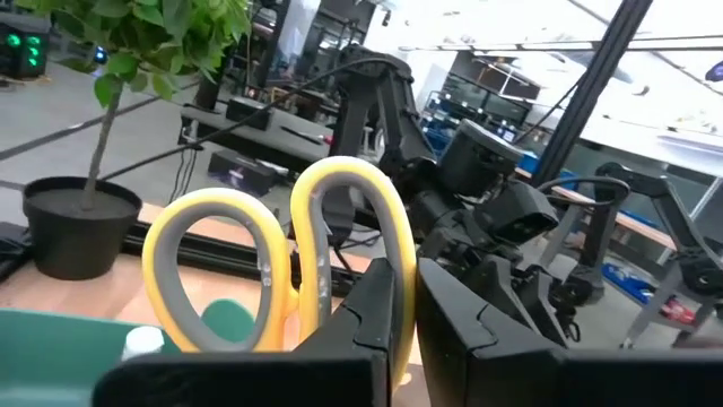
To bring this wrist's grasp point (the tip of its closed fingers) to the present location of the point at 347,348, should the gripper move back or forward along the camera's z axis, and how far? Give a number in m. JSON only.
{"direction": "back", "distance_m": 0.051}

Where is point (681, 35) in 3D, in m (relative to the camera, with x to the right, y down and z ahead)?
(3.670, -1.984, 4.194)

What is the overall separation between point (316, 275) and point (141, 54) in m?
0.387

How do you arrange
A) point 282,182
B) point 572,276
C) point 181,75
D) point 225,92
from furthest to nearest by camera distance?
point 282,182, point 225,92, point 572,276, point 181,75

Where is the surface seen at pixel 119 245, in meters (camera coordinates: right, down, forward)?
(-0.324, 0.051, 0.479)

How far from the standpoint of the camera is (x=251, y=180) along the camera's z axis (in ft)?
10.351

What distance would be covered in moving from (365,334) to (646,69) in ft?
19.785

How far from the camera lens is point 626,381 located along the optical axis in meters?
0.035

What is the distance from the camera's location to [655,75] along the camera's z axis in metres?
4.552

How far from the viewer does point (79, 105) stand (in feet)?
11.478

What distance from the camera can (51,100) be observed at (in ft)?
10.953

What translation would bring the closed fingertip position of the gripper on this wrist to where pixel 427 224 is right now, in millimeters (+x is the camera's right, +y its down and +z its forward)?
(56, -1, 273)

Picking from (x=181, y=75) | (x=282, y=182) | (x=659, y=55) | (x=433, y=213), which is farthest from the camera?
(x=659, y=55)

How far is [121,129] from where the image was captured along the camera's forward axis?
336.2 centimetres

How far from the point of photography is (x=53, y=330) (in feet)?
1.026

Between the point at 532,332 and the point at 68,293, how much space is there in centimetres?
53.6

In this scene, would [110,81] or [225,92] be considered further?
[225,92]

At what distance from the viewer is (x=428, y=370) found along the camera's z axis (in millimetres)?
83

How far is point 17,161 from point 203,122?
7.194 ft

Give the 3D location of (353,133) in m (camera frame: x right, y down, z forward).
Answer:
(-0.019, -0.118, 0.590)

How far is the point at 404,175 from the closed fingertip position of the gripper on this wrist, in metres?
0.317

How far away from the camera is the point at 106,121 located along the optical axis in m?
0.428

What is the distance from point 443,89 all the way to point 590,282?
4570mm

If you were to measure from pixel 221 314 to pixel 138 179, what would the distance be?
106.27 inches

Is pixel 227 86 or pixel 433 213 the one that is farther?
pixel 227 86

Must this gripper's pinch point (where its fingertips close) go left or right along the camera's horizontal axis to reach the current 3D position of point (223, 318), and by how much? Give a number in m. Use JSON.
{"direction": "left", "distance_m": 0.143}

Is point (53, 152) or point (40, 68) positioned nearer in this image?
point (53, 152)
